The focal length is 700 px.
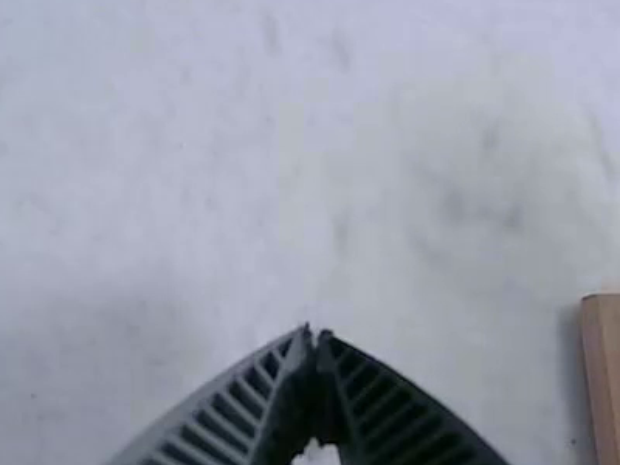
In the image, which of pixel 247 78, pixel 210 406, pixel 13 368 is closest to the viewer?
pixel 210 406

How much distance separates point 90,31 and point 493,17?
0.099 meters

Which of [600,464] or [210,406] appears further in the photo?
[600,464]

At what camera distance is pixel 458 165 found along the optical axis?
16.9 centimetres

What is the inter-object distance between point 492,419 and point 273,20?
106mm

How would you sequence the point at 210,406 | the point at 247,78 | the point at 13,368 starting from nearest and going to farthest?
1. the point at 210,406
2. the point at 13,368
3. the point at 247,78

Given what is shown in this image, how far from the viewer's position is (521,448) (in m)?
0.157

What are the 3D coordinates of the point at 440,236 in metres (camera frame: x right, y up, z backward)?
(0.031, -0.001, -0.165)

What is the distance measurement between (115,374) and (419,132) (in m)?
0.088

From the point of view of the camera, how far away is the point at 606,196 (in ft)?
0.570

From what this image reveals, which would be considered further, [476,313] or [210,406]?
[476,313]

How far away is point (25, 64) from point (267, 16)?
5.6 centimetres

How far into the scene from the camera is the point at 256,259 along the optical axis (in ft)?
0.515

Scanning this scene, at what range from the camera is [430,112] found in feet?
0.561

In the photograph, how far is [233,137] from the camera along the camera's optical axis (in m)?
0.162

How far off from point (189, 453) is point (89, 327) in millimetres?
60

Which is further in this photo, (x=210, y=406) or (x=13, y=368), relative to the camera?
(x=13, y=368)

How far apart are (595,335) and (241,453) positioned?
9.5cm

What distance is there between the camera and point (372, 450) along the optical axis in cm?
10.2

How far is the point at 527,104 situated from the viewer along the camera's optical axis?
0.176 m

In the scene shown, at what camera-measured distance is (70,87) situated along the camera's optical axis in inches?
6.26

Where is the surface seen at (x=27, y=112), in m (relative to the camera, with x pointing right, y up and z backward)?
(-0.062, 0.026, -0.156)

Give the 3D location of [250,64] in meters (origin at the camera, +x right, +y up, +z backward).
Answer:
(-0.014, 0.040, -0.166)
